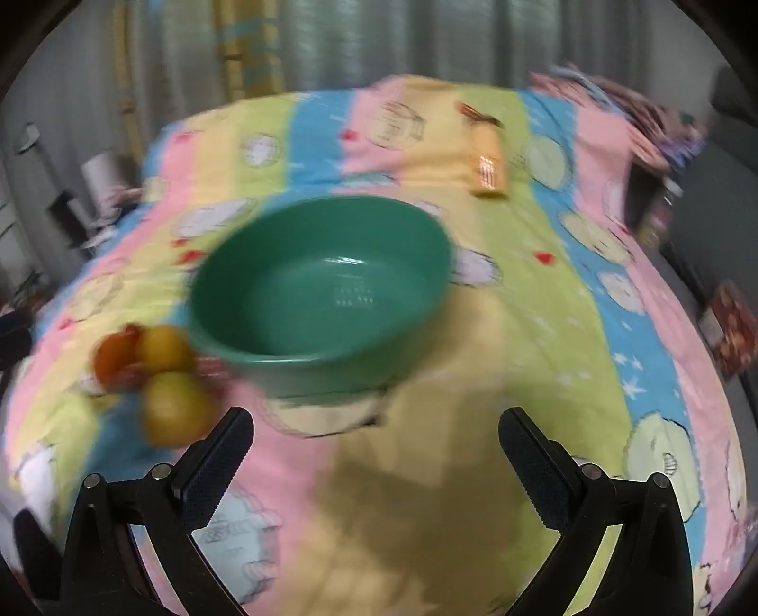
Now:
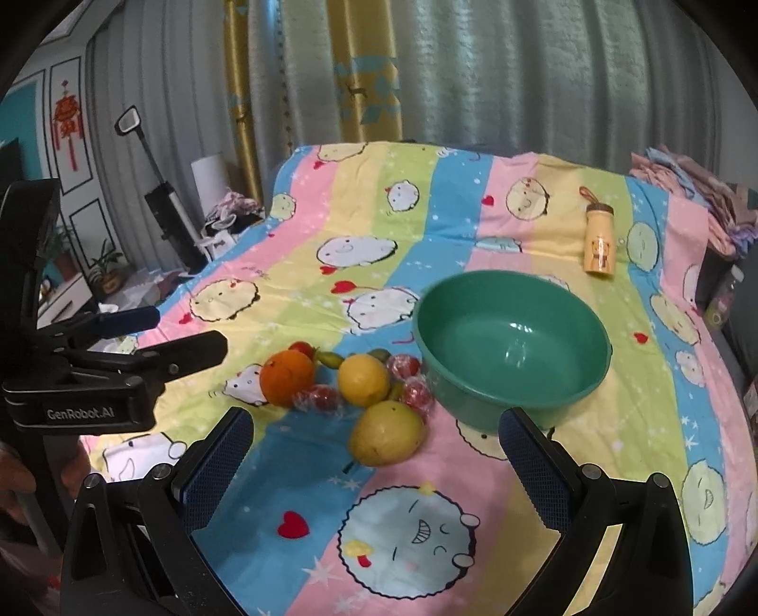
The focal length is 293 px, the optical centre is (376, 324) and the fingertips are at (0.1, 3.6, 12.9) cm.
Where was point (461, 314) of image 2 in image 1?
[276, 261]
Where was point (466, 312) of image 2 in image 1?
[283, 258]
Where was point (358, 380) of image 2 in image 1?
[152, 353]
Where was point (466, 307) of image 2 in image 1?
[283, 252]
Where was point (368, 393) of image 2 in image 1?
[161, 365]
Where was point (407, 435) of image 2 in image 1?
[177, 411]
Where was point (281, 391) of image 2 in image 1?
[101, 376]
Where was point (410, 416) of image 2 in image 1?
[187, 389]
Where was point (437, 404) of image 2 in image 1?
[234, 374]
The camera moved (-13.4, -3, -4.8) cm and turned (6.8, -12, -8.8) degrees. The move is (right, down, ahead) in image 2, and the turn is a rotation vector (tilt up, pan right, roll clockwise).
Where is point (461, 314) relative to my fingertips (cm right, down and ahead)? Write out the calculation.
In image 1: (276, 261)
Lens distortion: small
Corrected for the turn = (276, 261) rotated by (-6.8, 12, 8.8) degrees = (349, 290)
Parallax in x = 349 - 461 = -112 px
Pixels from centre = 349 - 376 = -27 px
Depth = (focal length * move right - pixels from centre * move ahead) / parallax = (293 * (-13.4) - (-27) * (-4.8)) / (-112) = (-3926.2 - 129.6) / (-112) = -4055.8 / (-112) = 36.2 cm
Right of the camera ≈ 10.8 cm
Down from the camera ≈ -1.2 cm
From the fingertips = (right, down, depth) - fingertips = (10.8, -1.2, 36.2) - (0.1, 3.6, 12.9) = (10.7, -4.8, 23.3) cm
Between the fingers? no
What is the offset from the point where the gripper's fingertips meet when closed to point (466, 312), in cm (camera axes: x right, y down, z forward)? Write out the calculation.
In image 1: (283, 258)
Lens distortion: small
Corrected for the turn = (283, 258) rotated by (-6.8, 12, 8.8) degrees = (356, 288)
Parallax in x = 356 - 466 = -110 px
Pixels from centre = 356 - 376 = -20 px
Depth = (focal length * move right - pixels from centre * move ahead) / parallax = (293 * (-13.4) - (-20) * (-4.8)) / (-110) = (-3926.2 - 96) / (-110) = -4022.2 / (-110) = 36.6 cm
Right of the camera ≈ 11.7 cm
Down from the camera ≈ -1.5 cm
From the fingertips = (right, down, depth) - fingertips = (11.7, -1.5, 36.6) - (0.1, 3.6, 12.9) = (11.6, -5.1, 23.7) cm
Between the fingers? no
